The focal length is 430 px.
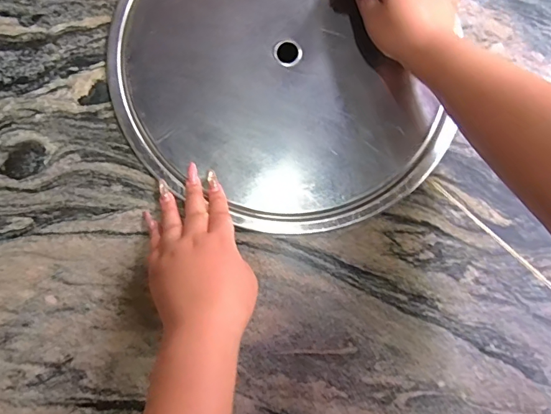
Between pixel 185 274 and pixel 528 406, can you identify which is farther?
pixel 528 406

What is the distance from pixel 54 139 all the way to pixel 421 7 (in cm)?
39.3

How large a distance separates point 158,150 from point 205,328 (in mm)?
195

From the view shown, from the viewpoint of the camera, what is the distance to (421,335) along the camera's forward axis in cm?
45.4

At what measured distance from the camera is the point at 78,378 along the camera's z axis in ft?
1.356

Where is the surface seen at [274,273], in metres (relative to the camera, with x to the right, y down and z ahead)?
(-0.003, 0.065, 0.441)

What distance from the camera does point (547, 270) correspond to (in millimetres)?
473

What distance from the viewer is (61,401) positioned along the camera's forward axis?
0.408 m

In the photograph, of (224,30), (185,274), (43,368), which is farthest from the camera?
(224,30)

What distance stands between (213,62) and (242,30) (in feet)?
0.163

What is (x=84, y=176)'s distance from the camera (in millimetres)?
429

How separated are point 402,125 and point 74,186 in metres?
0.355

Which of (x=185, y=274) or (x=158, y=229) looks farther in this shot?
(x=158, y=229)

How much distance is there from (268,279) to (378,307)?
0.373ft

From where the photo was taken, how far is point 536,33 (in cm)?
49.8

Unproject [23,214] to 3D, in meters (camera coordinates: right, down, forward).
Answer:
(-0.259, 0.007, 0.420)

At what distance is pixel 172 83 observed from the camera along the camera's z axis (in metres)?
0.447

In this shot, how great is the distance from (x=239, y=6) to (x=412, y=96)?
217 mm

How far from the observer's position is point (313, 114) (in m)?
0.460

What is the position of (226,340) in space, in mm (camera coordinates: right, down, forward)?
(-40, 101, 339)

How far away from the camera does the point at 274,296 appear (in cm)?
43.9

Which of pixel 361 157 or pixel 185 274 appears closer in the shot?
pixel 185 274

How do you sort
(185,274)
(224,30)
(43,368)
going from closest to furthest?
(185,274) → (43,368) → (224,30)
